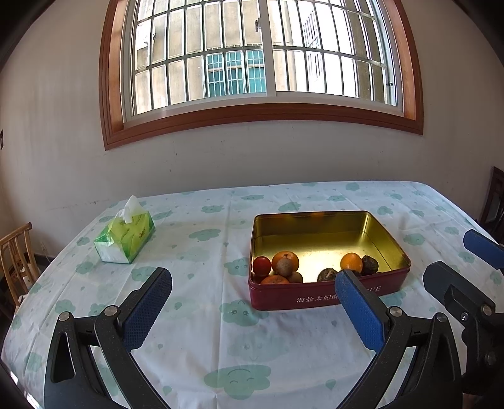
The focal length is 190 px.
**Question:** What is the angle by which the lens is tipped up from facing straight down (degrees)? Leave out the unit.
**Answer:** 65

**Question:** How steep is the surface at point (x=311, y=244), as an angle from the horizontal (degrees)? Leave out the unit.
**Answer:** 2

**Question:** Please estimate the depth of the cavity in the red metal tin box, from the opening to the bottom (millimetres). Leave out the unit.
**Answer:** 47

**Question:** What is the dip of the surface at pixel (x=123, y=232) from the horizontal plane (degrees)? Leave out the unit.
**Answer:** 30

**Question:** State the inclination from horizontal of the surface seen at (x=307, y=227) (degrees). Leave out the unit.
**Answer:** 88

